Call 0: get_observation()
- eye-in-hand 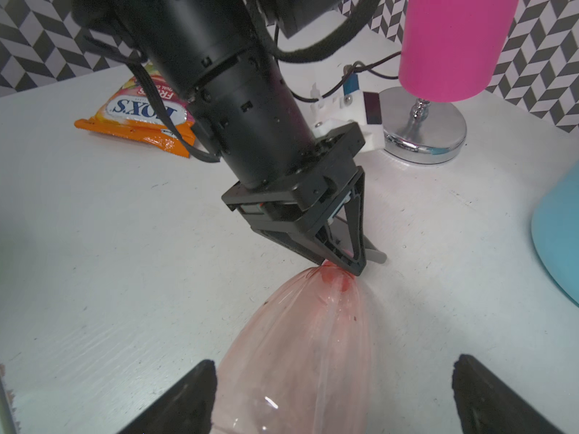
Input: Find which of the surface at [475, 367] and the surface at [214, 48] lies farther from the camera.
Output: the surface at [214, 48]
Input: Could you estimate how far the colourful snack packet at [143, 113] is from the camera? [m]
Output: 0.318 metres
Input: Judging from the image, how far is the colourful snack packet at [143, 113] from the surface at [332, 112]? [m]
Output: 0.242 metres
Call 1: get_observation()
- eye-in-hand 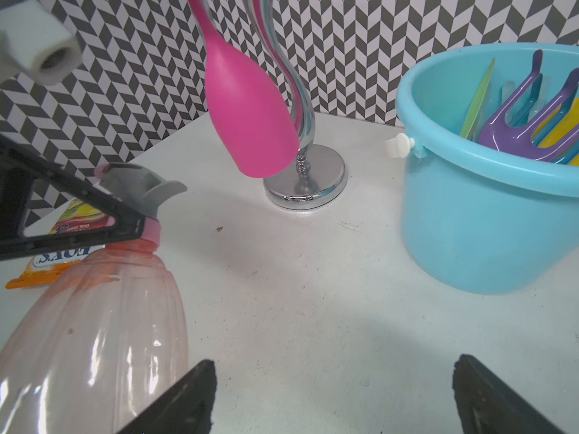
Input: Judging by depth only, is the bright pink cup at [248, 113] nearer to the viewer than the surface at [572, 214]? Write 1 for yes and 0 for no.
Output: 0
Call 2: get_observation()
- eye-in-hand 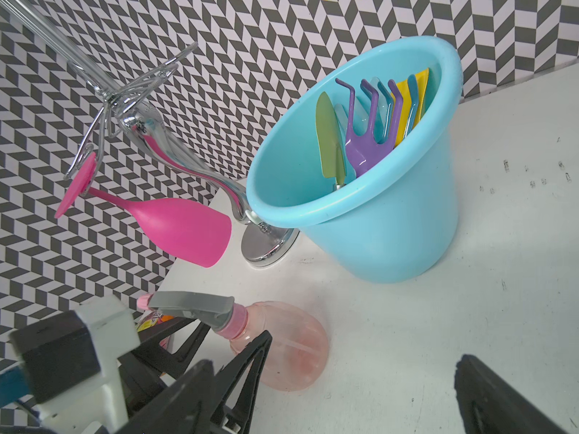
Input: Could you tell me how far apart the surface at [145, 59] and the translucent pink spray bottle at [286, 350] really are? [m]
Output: 0.676 metres
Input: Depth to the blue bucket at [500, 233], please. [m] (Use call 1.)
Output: 0.159 metres
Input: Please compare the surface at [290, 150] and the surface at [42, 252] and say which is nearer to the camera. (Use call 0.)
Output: the surface at [290, 150]
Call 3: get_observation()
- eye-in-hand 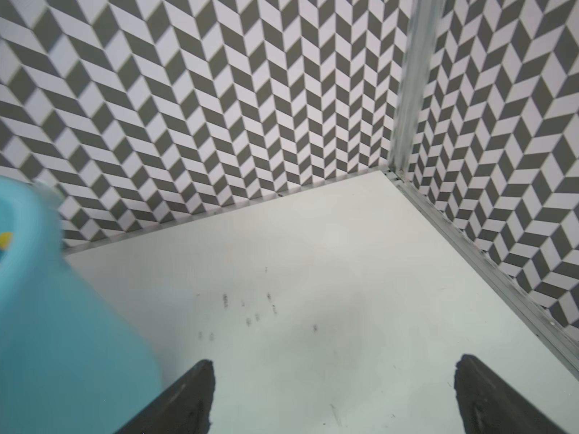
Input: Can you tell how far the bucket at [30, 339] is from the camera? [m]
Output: 0.115 metres
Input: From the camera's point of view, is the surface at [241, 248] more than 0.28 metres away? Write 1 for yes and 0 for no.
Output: 1
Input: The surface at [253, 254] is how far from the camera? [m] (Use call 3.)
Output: 0.360 metres
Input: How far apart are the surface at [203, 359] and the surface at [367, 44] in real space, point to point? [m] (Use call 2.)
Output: 0.484 metres
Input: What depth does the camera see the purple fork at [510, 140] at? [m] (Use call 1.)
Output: 0.221 metres
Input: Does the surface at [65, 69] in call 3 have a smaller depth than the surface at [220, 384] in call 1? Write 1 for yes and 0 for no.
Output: 0
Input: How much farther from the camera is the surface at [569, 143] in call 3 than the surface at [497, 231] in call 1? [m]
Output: 0.061 metres
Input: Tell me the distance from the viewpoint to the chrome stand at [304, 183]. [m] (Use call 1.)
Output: 0.397 metres
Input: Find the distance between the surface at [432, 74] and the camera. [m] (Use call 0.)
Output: 0.193 metres
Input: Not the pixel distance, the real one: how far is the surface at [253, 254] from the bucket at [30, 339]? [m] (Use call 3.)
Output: 0.252 metres
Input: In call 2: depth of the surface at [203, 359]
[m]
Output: 0.094 metres
